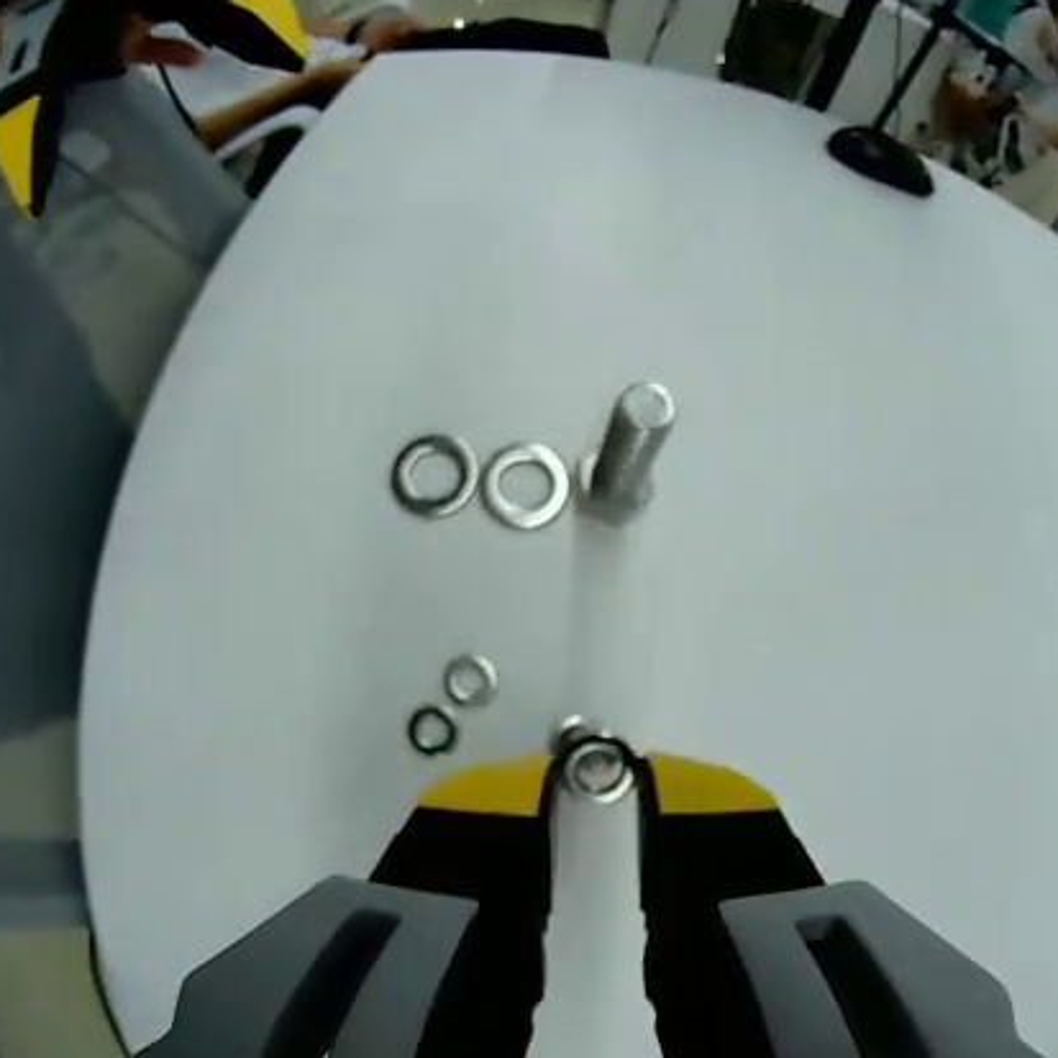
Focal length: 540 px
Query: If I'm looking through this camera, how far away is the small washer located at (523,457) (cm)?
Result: Roughly 22.0 cm
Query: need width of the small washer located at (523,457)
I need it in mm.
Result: Roughly 35 mm
